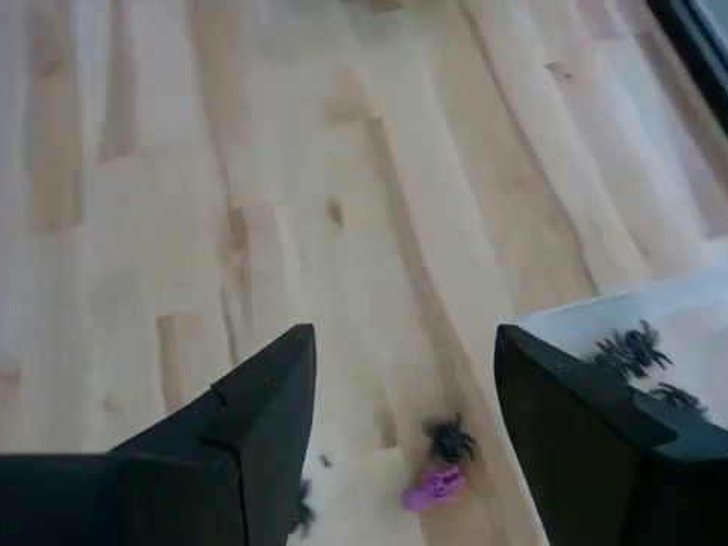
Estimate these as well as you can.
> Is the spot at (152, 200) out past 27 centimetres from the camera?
yes
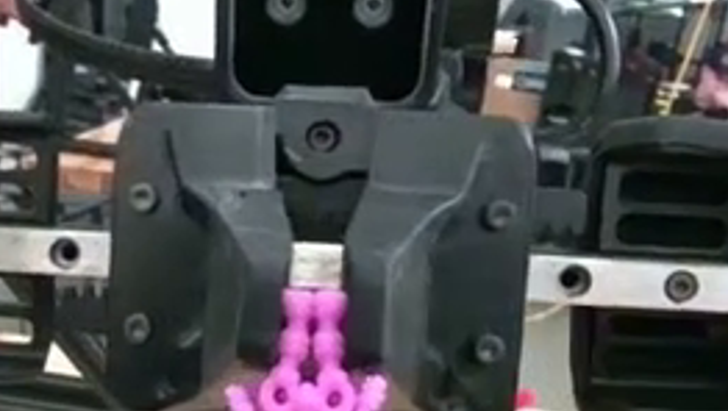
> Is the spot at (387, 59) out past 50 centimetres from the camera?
no
